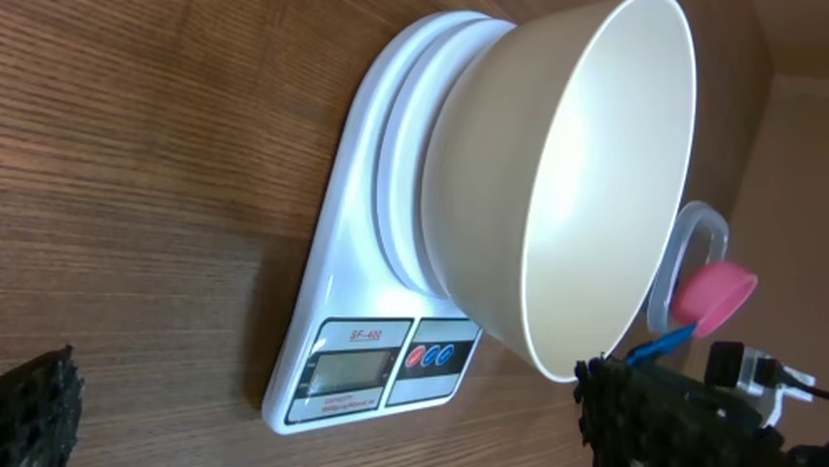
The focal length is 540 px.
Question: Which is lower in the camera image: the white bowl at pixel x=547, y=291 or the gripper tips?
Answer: The gripper tips.

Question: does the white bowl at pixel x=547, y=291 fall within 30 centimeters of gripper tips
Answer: Yes.

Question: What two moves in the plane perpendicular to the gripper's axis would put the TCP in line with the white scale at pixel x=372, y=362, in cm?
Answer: Right by 1.6 centimeters / down by 12.5 centimeters.

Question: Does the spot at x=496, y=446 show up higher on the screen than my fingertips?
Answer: No.

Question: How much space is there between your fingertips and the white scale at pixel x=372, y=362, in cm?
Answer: 18.8 centimeters.

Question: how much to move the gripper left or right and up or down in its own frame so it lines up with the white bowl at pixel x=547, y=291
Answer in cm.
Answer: Right by 11.0 centimeters / down by 10.1 centimeters.

